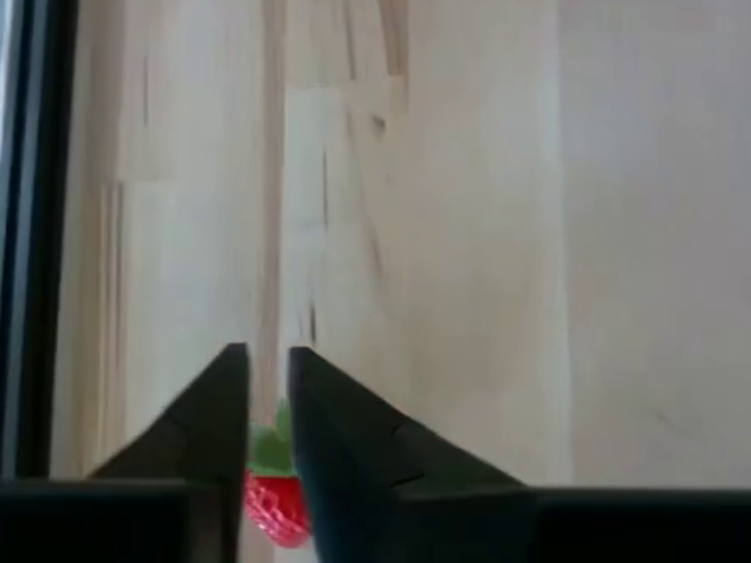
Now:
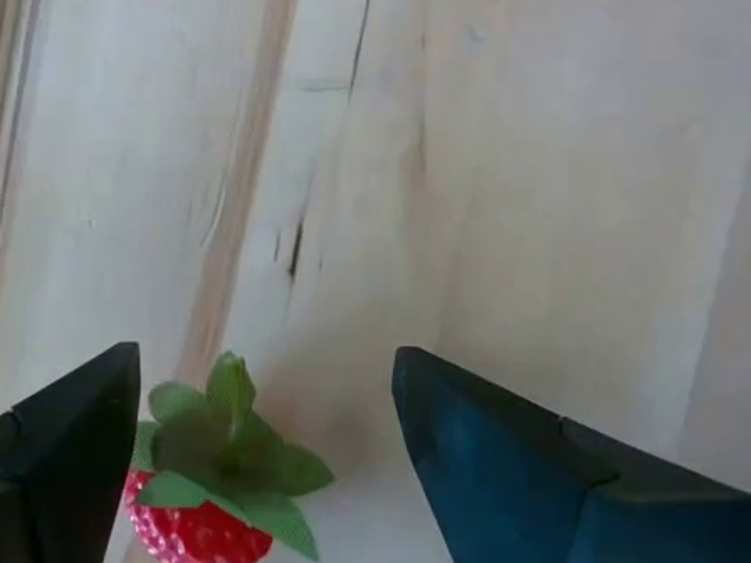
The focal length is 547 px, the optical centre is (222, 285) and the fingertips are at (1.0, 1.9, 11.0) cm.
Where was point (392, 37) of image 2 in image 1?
[343, 189]
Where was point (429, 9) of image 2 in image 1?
[361, 170]
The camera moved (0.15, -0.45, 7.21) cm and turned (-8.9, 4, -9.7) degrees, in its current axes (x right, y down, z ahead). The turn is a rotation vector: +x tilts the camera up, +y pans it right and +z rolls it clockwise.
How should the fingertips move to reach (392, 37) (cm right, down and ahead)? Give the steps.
In image 1: (343, 189)
Lens distortion: small
Corrected for the turn = (343, 189) rotated by (8.9, -4, 9.7) degrees = (329, 120)
Shift in y = 120 − 37 = 83 px
Pixels from centre = 120 − 285 = -165 px
Depth = (focal length × move down − pixels from centre × move ahead) / shift = (547 × (-0.45) − (-165) × 7.21) / 83 = (-246.15 − (-1189.65)) / 83 = 943.5 / 83 = 11.4 cm
Right of the camera = (x − centre x) × depth / focal length = (392 − 222) × 11.4 / 547 = 3.5 cm
Down from the camera = (y − centre y) × depth / focal length = (37 − 285) × 11.4 / 547 = -5.2 cm
From the fingertips = (right, down, depth) − fingertips = (3.5, -5.2, 11.4) − (1.0, 1.9, 11.0) = (2.5, -7.1, 0.4) cm
Is that point where the fingertips would close? no
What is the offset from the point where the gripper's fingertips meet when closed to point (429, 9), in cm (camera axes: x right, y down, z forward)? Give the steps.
In image 1: (361, 170)
Lens distortion: small
Corrected for the turn = (361, 170) rotated by (8.9, -4, 9.7) degrees = (351, 104)
Shift in y = 104 − 9 = 95 px
Pixels from centre = 104 − 285 = -181 px
Depth = (focal length × move down − pixels from centre × move ahead) / shift = (547 × (-0.45) − (-181) × 7.21) / 95 = (-246.15 − (-1305.01)) / 95 = 1058.86 / 95 = 11.1 cm
Right of the camera = (x − centre x) × depth / focal length = (429 − 222) × 11.1 / 547 = 4.2 cm
Down from the camera = (y − centre y) × depth / focal length = (9 − 285) × 11.1 / 547 = -5.6 cm
From the fingertips = (right, down, depth) − fingertips = (4.2, -5.6, 11.1) − (1.0, 1.9, 11.0) = (3.2, -7.5, 0.1) cm
Is that point where the fingertips would close? no
